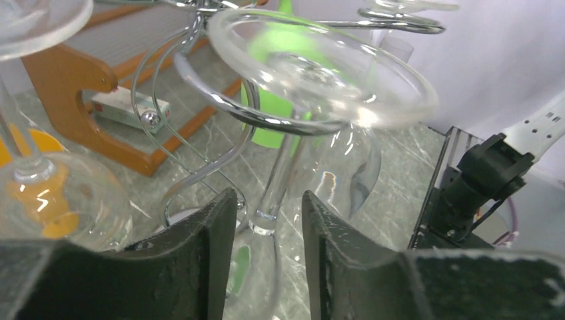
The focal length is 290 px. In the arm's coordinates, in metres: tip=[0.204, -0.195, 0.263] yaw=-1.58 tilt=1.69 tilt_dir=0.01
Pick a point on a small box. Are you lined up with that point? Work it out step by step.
Small box: at (112, 106)
Where the gripper would land if lowered vertically: below the image
Error right in the image ≈ -0.241 m
Error up in the image ≈ 0.301 m
Image right, in the arm's axes = (cos(yaw), sin(yaw)) = (cos(-1.58), sin(-1.58)) = (-0.009, -1.000)
Image up, in the arm's axes = (-sin(yaw), cos(yaw)) = (1.000, -0.009)
Move = error right · image right + error up · image up = -0.241 · (-0.009, -1.000) + 0.301 · (1.000, -0.009) = (0.303, 0.238) m
Goal = tip + move = (0.204, -0.195) + (0.303, 0.238) = (0.507, 0.043) m
Length of the move = √(0.303² + 0.238²) = 0.385 m
Lined up (within 0.02 m)? 0.385 ≥ 0.02, so no
